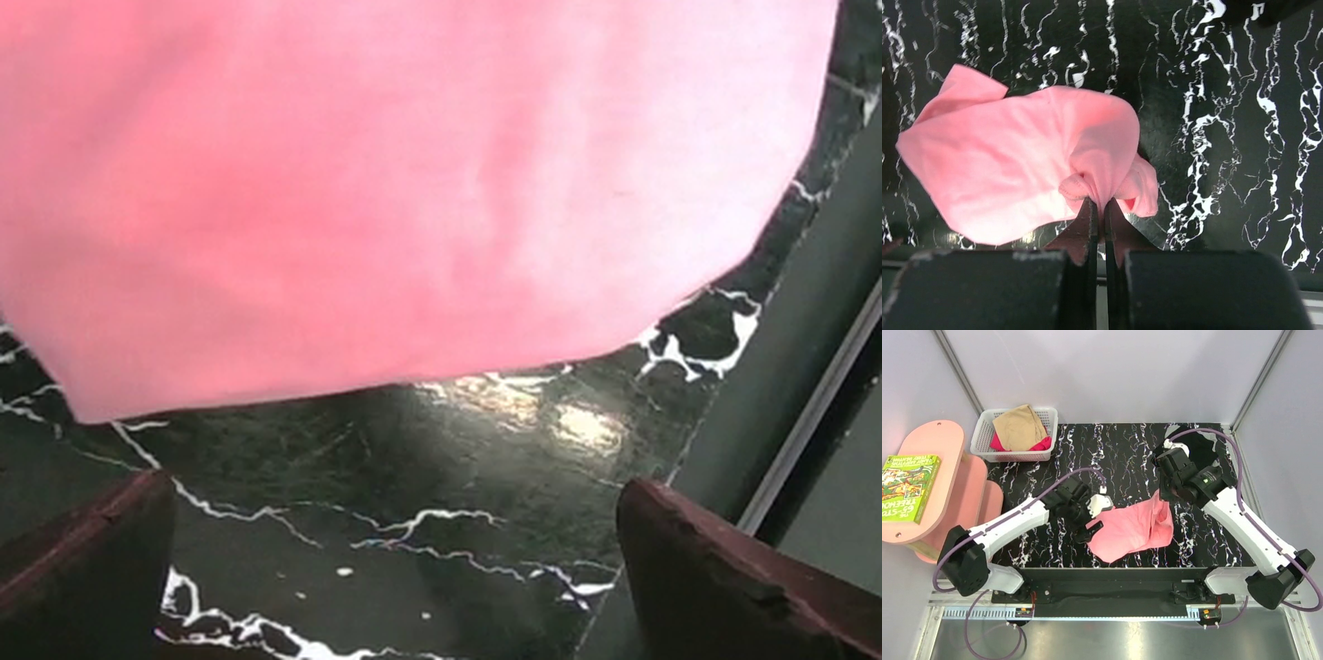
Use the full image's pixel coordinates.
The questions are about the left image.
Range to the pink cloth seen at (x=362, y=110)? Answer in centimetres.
The pink cloth seen at (x=362, y=110) sits about 18.3 centimetres away.
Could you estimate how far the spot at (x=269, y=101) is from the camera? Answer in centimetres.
17.8 centimetres.
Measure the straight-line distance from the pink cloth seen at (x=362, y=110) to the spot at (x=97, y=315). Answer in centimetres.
approx 7.0 centimetres
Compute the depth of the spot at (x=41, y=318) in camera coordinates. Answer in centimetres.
That's 17.5 centimetres.
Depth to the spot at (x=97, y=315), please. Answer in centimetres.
Depth: 17.8 centimetres.
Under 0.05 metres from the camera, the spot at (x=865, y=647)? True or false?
false
